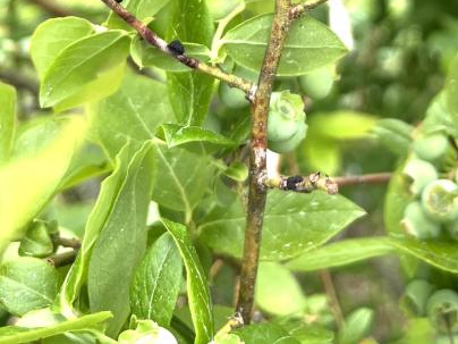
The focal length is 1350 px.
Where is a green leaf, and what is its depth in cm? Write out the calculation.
Pixel: (121, 241)
Edge pixels: (108, 332), (144, 143)
Size in the image = √((144 - 108)² + (332 - 143)²) = 192 px
Physical size ≈ 3.8 cm
Depth = focal length · physical size / size in the image = 1350 · 3.8 / 192 = 26.7 cm
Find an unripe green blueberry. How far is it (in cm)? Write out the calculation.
Pixel: (285, 115)
Edge pixels: (279, 140), (289, 92)
Size in the image = √((289 - 279)² + (140 - 92)²) = 49 px
Physical size ≈ 1.0 cm
Depth = focal length · physical size / size in the image = 1350 · 1.0 / 49 = 27.6 cm
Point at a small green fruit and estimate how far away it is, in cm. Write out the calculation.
Pixel: (447, 311)
Edge pixels: (440, 290), (455, 333)
Size in the image = √((455 - 440)² + (333 - 290)²) = 46 px
Physical size ≈ 1.1 cm
Depth = focal length · physical size / size in the image = 1350 · 1.1 / 46 = 32.3 cm
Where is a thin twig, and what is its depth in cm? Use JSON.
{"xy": [147, 32], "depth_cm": 26.5}
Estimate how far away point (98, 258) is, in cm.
26.3
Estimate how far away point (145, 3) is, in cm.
28.1
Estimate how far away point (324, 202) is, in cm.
30.2
